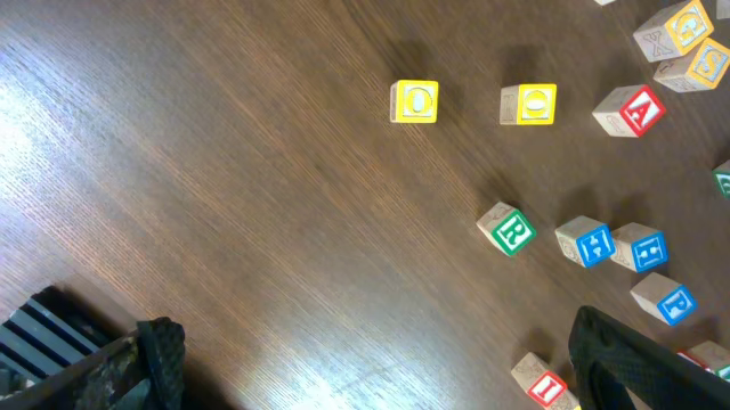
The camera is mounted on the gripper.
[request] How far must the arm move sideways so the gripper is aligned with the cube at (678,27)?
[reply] Right: 239 mm
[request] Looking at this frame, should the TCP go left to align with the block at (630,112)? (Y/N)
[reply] N
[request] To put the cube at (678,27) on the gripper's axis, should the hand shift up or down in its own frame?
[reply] Up
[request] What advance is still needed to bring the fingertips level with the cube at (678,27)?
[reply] About 241 mm
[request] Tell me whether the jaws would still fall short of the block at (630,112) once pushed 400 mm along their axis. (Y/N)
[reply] N
